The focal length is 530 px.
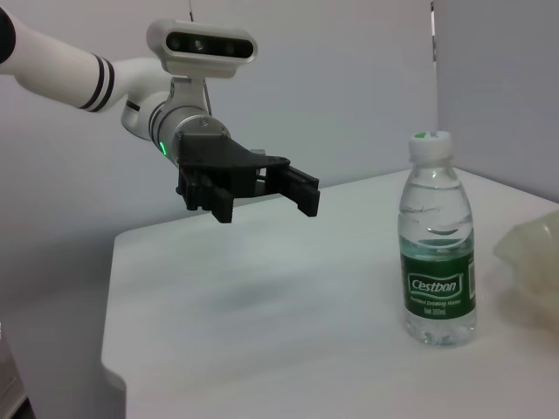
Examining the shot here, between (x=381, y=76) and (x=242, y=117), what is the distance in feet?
0.82

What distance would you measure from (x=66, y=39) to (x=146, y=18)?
11.9 cm

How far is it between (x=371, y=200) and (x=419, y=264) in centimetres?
42.1

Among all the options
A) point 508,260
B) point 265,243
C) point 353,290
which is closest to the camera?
point 508,260

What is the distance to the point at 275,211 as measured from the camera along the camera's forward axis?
854mm

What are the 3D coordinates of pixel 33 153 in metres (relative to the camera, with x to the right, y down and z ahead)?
(-0.378, -0.087, 0.802)

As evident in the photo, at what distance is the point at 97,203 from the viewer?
0.85 metres

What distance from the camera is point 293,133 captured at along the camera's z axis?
0.91 metres

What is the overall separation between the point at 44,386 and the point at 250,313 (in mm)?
563

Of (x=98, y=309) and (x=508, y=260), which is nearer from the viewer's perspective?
(x=508, y=260)

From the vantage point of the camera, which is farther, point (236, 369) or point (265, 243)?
point (265, 243)

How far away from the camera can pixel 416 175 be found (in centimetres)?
42.0

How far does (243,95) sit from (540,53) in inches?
17.30

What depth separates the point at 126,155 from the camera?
84.1 centimetres

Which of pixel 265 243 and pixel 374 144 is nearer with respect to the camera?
pixel 265 243

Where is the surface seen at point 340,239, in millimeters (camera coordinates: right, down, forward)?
(73, 39, 706)

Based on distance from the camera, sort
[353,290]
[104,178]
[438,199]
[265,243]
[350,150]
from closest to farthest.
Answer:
[438,199] < [353,290] < [265,243] < [104,178] < [350,150]

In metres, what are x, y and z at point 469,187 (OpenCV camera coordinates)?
(0.289, -0.037, 0.836)

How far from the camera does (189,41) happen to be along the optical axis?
437 mm

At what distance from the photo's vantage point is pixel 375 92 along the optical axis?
921mm

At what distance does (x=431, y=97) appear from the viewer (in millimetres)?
947

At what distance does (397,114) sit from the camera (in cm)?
94.3

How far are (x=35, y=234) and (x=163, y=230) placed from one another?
20.0cm
